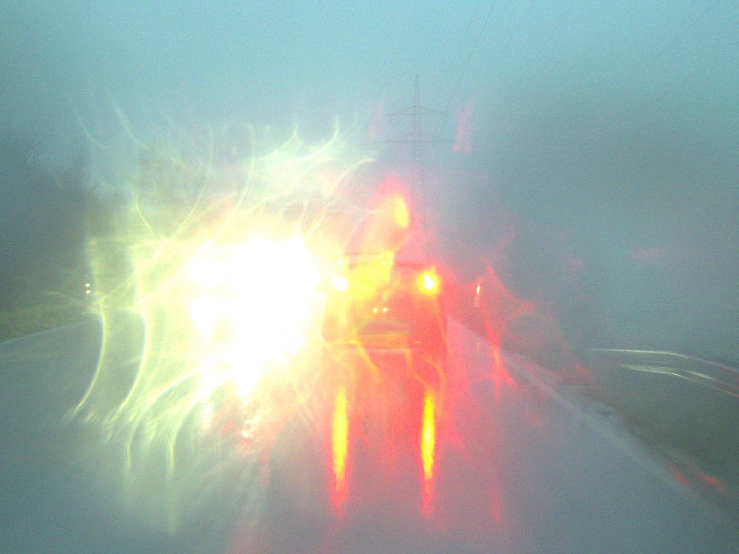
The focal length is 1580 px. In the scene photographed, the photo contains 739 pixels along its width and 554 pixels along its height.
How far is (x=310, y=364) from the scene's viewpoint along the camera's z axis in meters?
20.0

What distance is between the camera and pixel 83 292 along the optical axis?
38.1 m

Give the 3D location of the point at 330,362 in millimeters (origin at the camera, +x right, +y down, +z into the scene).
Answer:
(-489, 1068, 19892)

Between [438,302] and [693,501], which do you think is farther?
[438,302]

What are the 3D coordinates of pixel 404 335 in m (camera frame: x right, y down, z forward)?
(0.45, 0.73, 19.99)

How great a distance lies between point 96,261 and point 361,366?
63.9ft

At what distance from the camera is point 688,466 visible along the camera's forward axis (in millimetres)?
11419

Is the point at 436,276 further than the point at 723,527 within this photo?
Yes

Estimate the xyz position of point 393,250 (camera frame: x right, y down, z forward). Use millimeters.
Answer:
(313, -336, 20378)

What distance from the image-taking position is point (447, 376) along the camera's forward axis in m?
19.9

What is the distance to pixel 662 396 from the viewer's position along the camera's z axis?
15.6m

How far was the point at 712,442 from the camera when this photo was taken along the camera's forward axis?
11.9 m

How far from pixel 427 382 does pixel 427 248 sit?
5.52 ft

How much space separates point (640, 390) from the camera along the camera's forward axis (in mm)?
15475

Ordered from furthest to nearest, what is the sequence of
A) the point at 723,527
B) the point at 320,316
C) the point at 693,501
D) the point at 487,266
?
the point at 487,266, the point at 320,316, the point at 693,501, the point at 723,527

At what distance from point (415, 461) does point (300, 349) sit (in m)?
2.03

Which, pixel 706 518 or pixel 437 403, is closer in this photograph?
pixel 706 518

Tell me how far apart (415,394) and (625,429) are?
6.56 meters

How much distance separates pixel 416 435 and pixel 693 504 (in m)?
10.3

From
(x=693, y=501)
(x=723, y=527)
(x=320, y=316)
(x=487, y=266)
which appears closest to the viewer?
(x=723, y=527)

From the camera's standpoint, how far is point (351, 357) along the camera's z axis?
19962 mm

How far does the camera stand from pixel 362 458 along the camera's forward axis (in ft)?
65.8

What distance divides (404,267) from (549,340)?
3.98m
